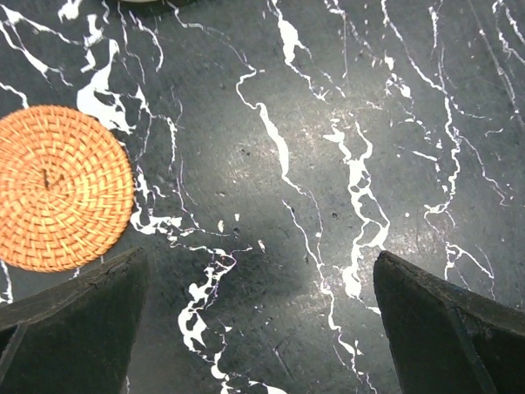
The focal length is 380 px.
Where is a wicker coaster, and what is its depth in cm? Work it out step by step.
Position in the image: (49, 174)
Endpoints: (29, 108), (69, 268)
Apparent span = √((69 − 29)² + (268 − 108)²) = 165 px
Real span ≈ 10.0 cm
Distance from the camera = focal length × real span ÷ apparent span = 380 × 10.0 ÷ 165 = 23.0 cm
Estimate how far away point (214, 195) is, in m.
0.24
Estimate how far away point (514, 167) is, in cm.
25.6
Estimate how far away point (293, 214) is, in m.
0.24
